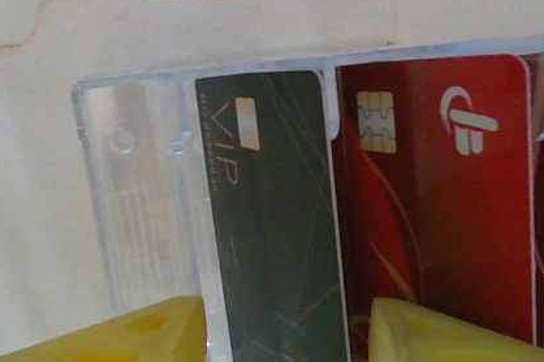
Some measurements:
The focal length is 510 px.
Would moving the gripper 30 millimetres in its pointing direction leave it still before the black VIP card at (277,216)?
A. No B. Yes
A
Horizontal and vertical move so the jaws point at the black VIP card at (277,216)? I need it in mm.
2 millimetres to the left / 11 millimetres up
